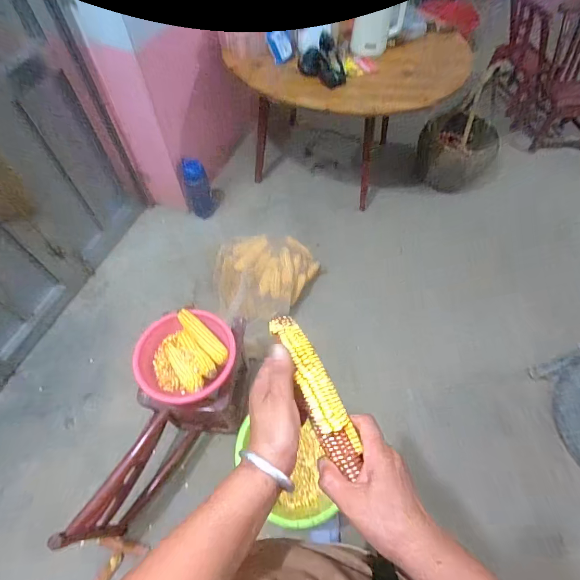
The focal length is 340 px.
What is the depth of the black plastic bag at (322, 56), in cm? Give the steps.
Endpoints: (327, 32), (327, 87)
Real size ≈ 22.1 cm
Apparent size = 87 − 32 = 55 px
Distance = focal length × real size ÷ apparent size = 340 × 22.1 ÷ 55 = 136.6 cm
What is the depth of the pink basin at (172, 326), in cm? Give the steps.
Endpoints: (131, 358), (235, 358)
Real size ≈ 30.5 cm
Apparent size = 235 − 131 = 104 px
Distance = focal length × real size ÷ apparent size = 340 × 30.5 ÷ 104 = 99.7 cm
